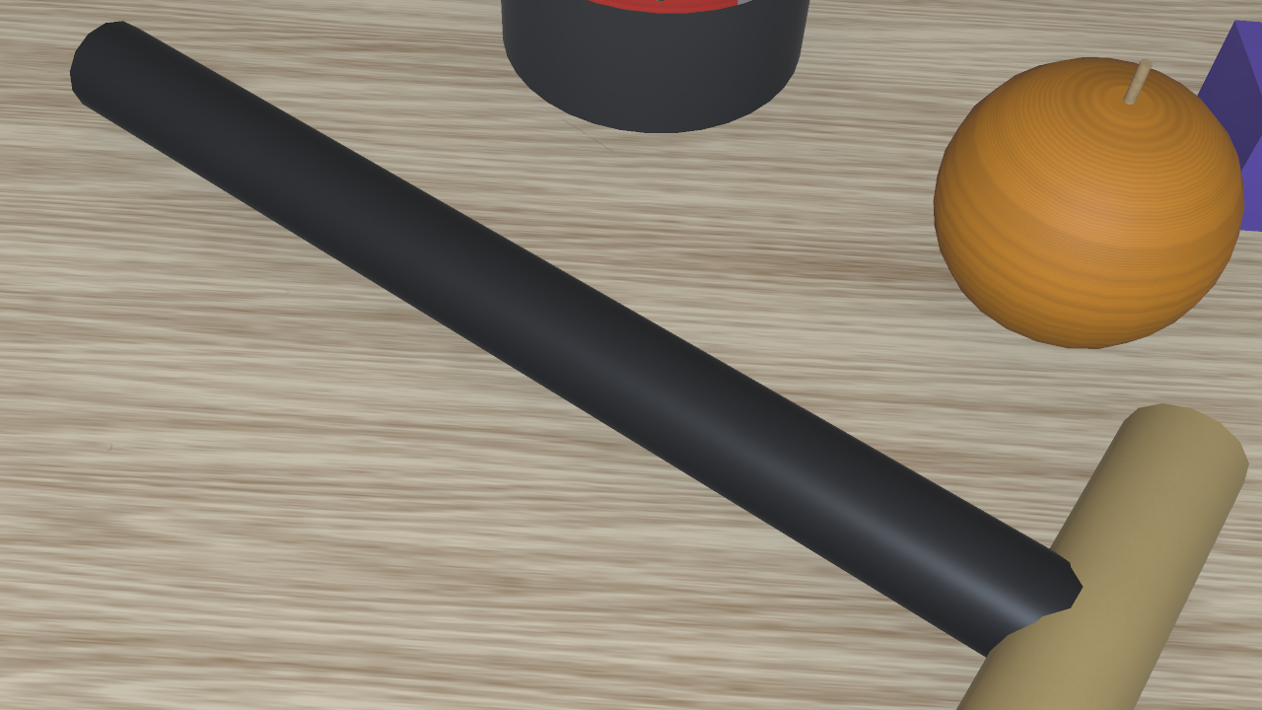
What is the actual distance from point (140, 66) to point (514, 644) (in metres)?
0.176

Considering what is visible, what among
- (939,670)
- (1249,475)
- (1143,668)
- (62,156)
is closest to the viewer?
(1143,668)

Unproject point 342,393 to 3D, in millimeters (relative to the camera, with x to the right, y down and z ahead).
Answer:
(-66, 9, 294)

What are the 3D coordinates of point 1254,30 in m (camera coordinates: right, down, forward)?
(0.160, -0.083, 0.329)

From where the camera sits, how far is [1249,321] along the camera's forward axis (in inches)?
12.54

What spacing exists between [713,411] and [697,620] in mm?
43

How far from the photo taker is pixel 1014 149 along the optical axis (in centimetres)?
27.5

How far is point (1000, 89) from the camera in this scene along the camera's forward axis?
29.1 centimetres

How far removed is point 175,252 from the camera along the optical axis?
0.318 meters

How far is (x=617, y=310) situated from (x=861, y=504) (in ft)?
0.224

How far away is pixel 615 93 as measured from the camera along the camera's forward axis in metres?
0.343

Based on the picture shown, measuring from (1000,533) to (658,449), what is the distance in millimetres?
72

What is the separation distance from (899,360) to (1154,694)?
0.092 meters

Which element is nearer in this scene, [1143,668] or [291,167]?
[1143,668]

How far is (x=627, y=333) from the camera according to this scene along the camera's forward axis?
0.904 feet

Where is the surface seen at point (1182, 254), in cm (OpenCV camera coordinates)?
(11.5, -2.1, 26.9)

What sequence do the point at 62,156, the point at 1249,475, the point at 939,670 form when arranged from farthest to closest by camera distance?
the point at 62,156, the point at 1249,475, the point at 939,670

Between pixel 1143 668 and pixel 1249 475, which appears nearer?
pixel 1143 668

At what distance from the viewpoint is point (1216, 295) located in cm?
32.4

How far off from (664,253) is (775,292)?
0.030 metres

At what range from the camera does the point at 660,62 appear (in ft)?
1.092

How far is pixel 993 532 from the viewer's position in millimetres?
249
